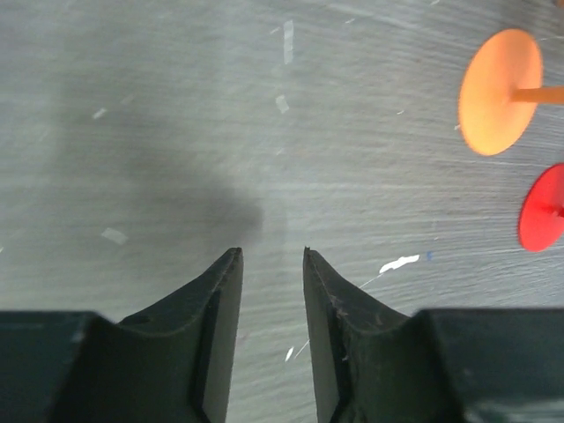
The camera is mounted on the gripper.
[INFO] the orange foot disc at x=506, y=63 lateral position vs fingertips: 14.1 centimetres to the right.
[INFO] the orange foot disc at x=506, y=63 distance along gripper axis: 12.2 centimetres.
